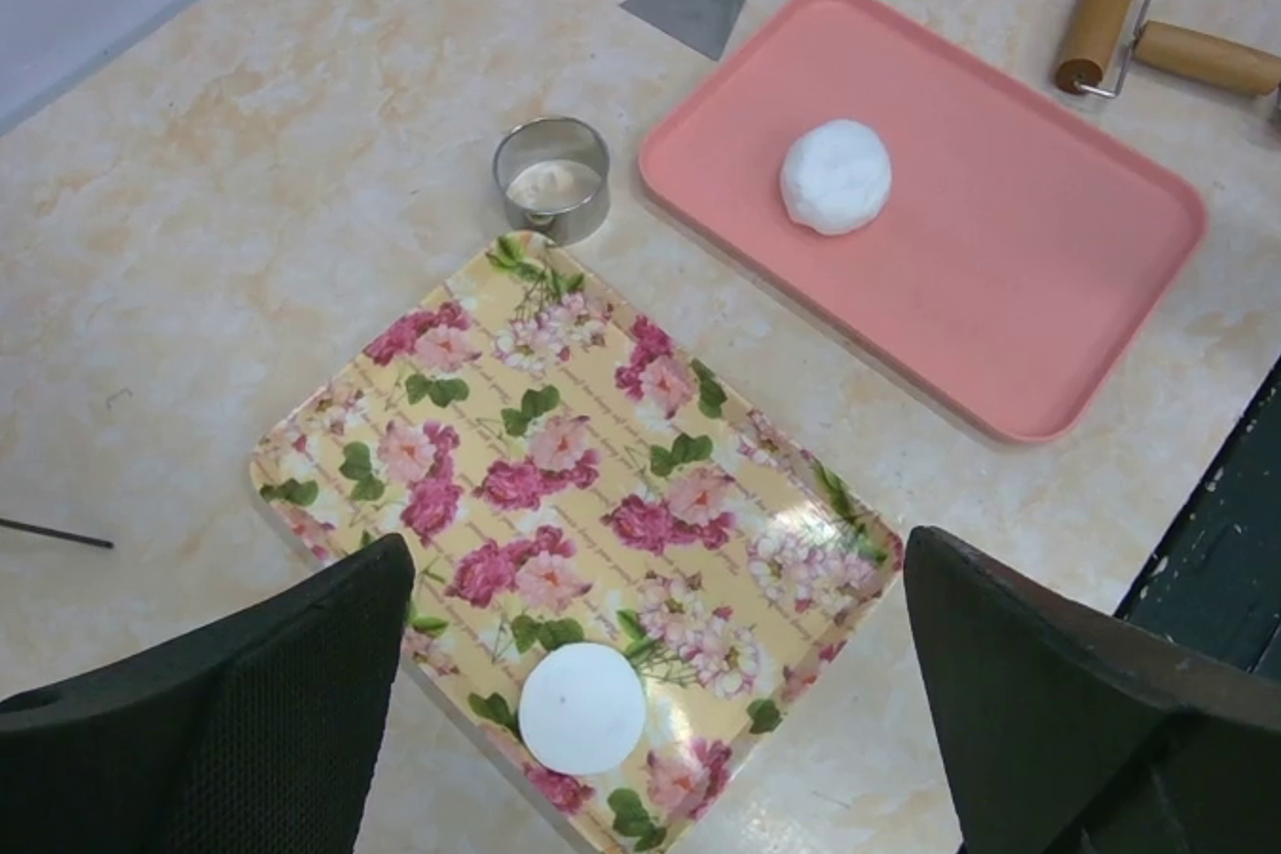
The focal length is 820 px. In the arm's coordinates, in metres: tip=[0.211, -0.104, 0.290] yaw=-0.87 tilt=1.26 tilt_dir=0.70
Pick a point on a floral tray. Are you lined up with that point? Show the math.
Floral tray: at (617, 519)
Spot straight below the gripper: (674, 694)
Offset right in the image ≈ -0.030 m
Offset up in the image ≈ 0.089 m
Image right, in the arm's axes = (cos(yaw), sin(yaw)) = (cos(-0.87), sin(-0.87)) = (0.645, -0.764)
Image up, in the arm's axes = (-sin(yaw), cos(yaw)) = (0.764, 0.645)
Move = offset right * image right + offset up * image up = -0.030 * (0.645, -0.764) + 0.089 * (0.764, 0.645) = (0.049, 0.080) m
Goal = tip + move = (0.211, -0.104) + (0.049, 0.080) = (0.260, -0.024) m
Length of the move = sqrt(0.049^2 + 0.080^2) = 0.094 m
Lined up (within 0.02 m)? 0.094 >= 0.02, so no
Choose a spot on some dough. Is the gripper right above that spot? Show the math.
Dough: at (835, 181)
Spot straight below the gripper: (674, 694)
Offset right in the image ≈ 0.097 m
Offset up in the image ≈ 0.282 m
Image right, in the arm's axes = (cos(yaw), sin(yaw)) = (cos(-0.87), sin(-0.87)) = (0.645, -0.764)
Image up, in the arm's axes = (-sin(yaw), cos(yaw)) = (0.764, 0.645)
Move = offset right * image right + offset up * image up = 0.097 * (0.645, -0.764) + 0.282 * (0.764, 0.645) = (0.278, 0.108) m
Goal = tip + move = (0.211, -0.104) + (0.278, 0.108) = (0.489, 0.004) m
Length of the move = sqrt(0.278^2 + 0.108^2) = 0.298 m
Lined up (within 0.02 m)? 0.298 >= 0.02, so no
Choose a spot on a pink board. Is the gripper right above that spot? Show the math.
Pink board: at (999, 285)
Spot straight below the gripper: (674, 694)
Offset right in the image ≈ 0.196 m
Offset up in the image ≈ 0.234 m
Image right, in the arm's axes = (cos(yaw), sin(yaw)) = (cos(-0.87), sin(-0.87)) = (0.645, -0.764)
Image up, in the arm's axes = (-sin(yaw), cos(yaw)) = (0.764, 0.645)
Move = offset right * image right + offset up * image up = 0.196 * (0.645, -0.764) + 0.234 * (0.764, 0.645) = (0.305, 0.001) m
Goal = tip + move = (0.211, -0.104) + (0.305, 0.001) = (0.516, -0.103) m
Length of the move = sqrt(0.305^2 + 0.001^2) = 0.305 m
Lined up (within 0.02 m)? 0.305 >= 0.02, so no
